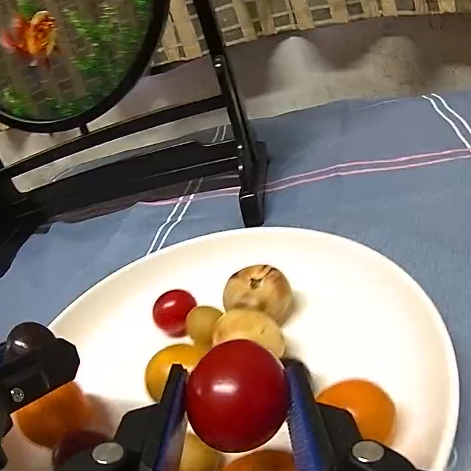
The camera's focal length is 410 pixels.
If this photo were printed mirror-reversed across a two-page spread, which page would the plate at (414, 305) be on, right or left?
left

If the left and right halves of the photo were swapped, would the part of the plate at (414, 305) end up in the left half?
yes

